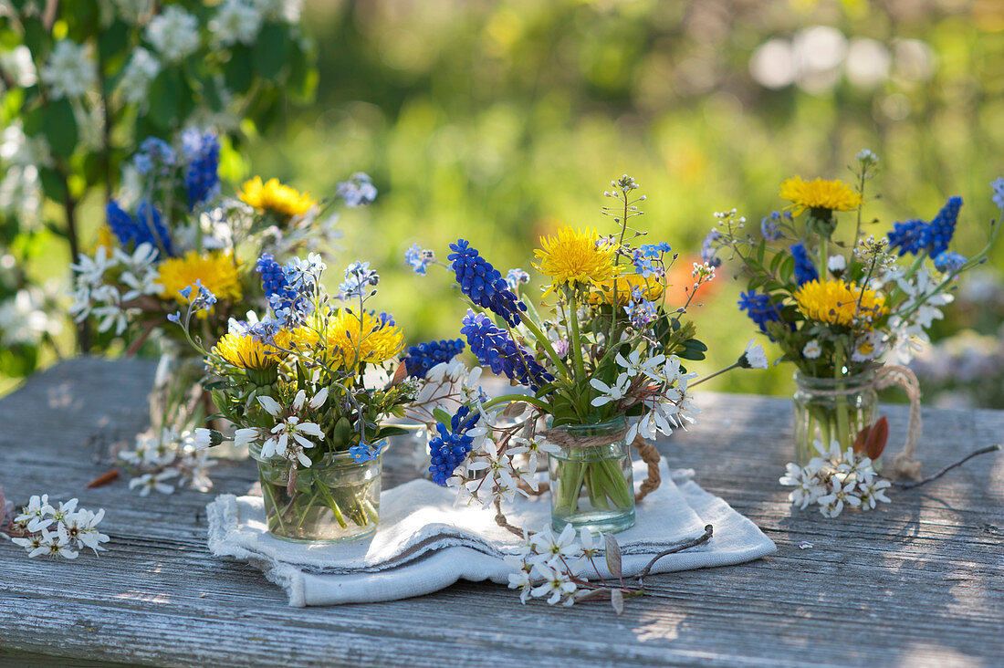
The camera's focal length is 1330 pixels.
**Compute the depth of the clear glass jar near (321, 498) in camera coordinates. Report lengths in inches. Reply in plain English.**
Maybe 25.4 in.

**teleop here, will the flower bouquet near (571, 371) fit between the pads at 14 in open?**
Yep.

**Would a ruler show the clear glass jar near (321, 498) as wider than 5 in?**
Nope.

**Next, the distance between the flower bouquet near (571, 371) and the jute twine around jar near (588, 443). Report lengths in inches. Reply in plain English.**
1.4 in

